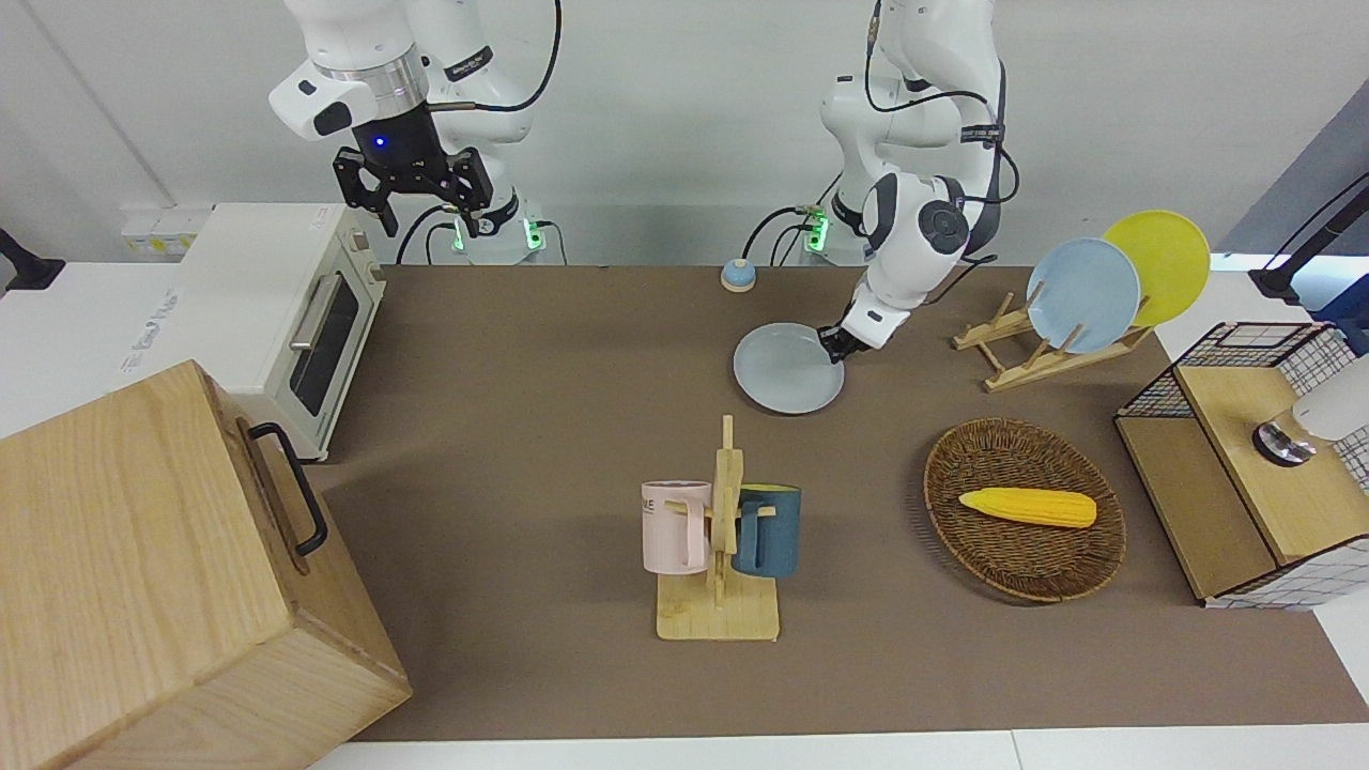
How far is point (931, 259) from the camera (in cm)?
81.2
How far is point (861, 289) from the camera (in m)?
0.918
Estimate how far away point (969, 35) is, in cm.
81.3
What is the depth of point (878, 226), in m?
0.873
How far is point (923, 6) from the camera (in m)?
0.826
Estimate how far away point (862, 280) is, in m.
0.920
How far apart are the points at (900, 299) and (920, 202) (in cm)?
13.1
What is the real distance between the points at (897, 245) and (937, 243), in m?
0.052
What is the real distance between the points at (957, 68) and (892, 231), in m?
0.218
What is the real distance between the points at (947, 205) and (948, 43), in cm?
20.4
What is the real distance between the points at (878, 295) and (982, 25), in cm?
35.0
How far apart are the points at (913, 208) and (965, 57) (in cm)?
19.8
